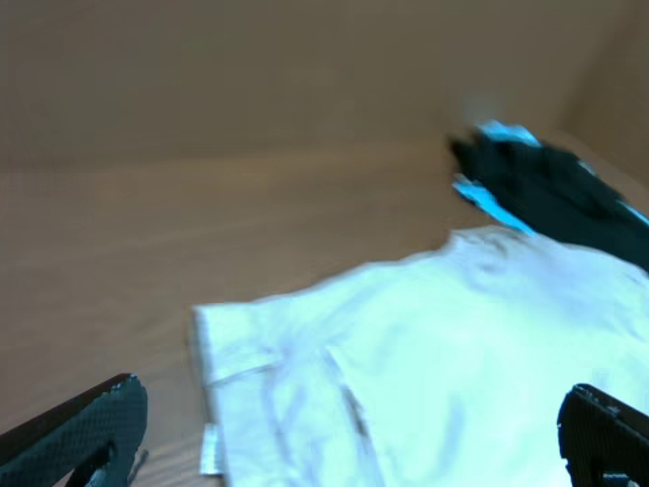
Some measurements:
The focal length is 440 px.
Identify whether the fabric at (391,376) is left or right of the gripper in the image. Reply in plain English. I'm going with right.
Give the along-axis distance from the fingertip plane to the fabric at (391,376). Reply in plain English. Roughly 227 mm.
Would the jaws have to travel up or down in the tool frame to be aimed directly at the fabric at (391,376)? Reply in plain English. Go down.
